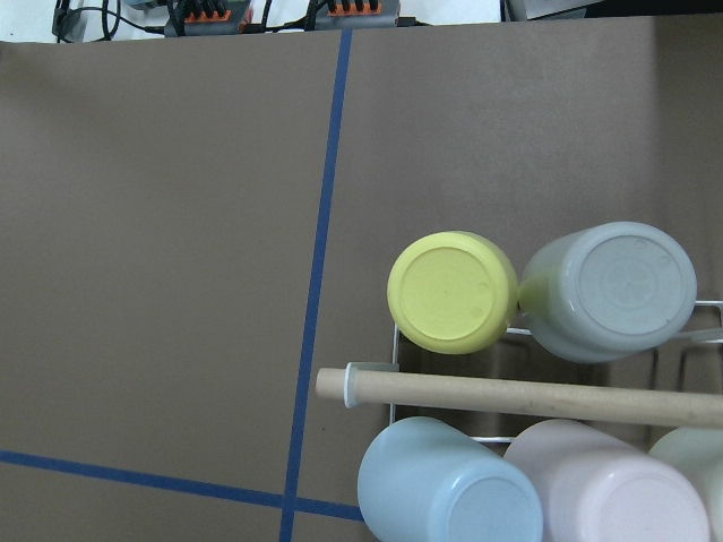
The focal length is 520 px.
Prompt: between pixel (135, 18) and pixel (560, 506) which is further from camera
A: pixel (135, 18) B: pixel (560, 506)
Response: A

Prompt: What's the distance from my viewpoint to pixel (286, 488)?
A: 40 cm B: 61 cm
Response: A

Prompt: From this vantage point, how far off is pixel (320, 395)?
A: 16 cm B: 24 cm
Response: B

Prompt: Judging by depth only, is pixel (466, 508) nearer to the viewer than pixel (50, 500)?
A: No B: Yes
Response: B

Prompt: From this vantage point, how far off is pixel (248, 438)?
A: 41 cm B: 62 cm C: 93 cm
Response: A

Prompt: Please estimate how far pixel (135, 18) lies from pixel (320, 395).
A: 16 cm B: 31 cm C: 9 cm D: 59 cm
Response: D

